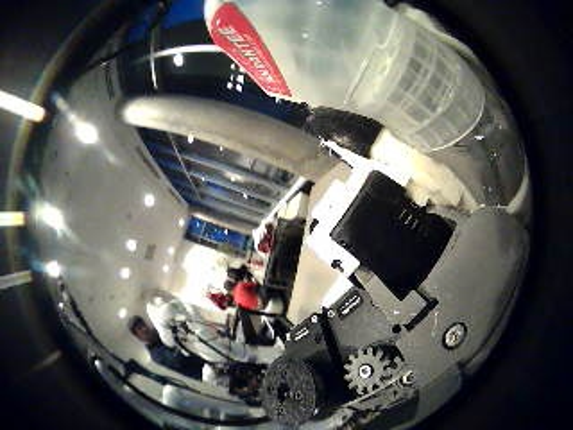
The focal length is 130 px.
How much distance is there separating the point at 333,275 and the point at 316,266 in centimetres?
15.3

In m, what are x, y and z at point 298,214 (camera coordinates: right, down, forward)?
(0.208, 0.035, 2.230)

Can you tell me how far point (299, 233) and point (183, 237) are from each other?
6.76 meters

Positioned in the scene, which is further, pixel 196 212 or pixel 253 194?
pixel 196 212

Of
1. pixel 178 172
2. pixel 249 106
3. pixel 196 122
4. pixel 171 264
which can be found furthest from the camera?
pixel 171 264

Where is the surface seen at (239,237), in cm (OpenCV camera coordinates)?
(-254.5, 139.5, 717.4)

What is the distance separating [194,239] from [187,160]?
4.62m

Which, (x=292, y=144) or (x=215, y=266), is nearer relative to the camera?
(x=292, y=144)

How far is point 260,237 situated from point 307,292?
4.458ft

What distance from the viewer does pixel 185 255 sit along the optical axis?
555.1 centimetres

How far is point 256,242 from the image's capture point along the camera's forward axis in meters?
1.91

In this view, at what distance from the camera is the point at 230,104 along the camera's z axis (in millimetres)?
1399

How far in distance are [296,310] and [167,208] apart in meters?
6.03

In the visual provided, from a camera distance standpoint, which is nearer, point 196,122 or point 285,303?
point 196,122

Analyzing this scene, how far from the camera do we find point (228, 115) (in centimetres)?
135.2

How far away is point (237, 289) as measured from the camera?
2.09 meters

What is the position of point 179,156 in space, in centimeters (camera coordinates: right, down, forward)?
(-287.2, -150.5, 294.4)

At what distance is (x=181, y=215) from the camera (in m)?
5.57

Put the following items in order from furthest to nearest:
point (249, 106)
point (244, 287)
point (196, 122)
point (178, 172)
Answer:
1. point (178, 172)
2. point (249, 106)
3. point (244, 287)
4. point (196, 122)

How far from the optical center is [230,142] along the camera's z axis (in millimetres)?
1549

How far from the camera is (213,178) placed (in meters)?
3.94

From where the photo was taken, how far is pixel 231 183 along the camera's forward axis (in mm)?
4106

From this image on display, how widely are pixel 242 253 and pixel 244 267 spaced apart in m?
3.80
